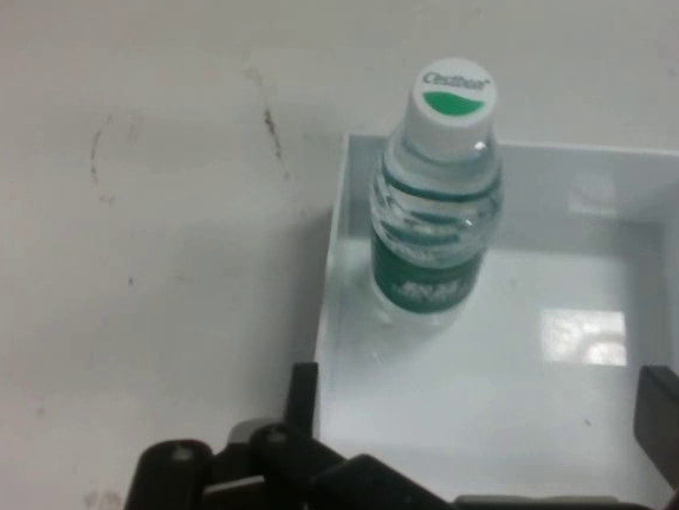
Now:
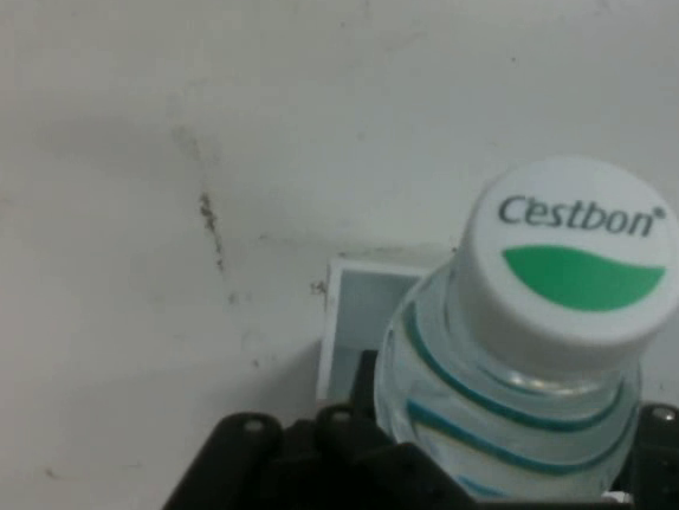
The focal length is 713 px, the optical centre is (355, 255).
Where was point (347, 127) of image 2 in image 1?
[362, 63]
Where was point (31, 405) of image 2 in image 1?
[164, 238]
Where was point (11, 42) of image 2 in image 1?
[135, 13]
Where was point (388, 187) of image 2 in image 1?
[390, 103]
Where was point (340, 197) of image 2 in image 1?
[357, 110]
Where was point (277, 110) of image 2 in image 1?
[314, 54]
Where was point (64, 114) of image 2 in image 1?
[173, 61]
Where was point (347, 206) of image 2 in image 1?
[361, 116]
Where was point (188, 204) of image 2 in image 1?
[256, 117]
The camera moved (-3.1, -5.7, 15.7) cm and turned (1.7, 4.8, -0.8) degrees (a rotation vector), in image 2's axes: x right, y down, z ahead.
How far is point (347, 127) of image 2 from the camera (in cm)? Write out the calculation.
In image 1: (362, 63)
Lens distortion: small
Without the rotation = (362, 63) rotated by (-1.7, -4.8, 0.8) degrees = (305, 85)
Parallax in x = 305 - 347 = -42 px
Pixels from centre = 305 - 355 = -50 px
Depth = (focal length * move right - pixels from centre * move ahead) / parallax = (713 * (-3.1) - (-50) * 15.7) / (-42) = (-2210.3 - (-785)) / (-42) = -1425.3 / (-42) = 33.9 cm
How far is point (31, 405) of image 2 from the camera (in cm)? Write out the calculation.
In image 1: (164, 238)
Lens distortion: small
Without the rotation = (164, 238) rotated by (-1.7, -4.8, 0.8) degrees = (99, 256)
Parallax in y = 256 - 405 = -149 px
Pixels from centre = 256 - 255 = 1 px
Depth = (focal length * move down - pixels from centre * move ahead) / parallax = (713 * (-5.7) - 1 * 15.7) / (-149) = (-4064.1 - 15.7) / (-149) = -4079.8 / (-149) = 27.4 cm
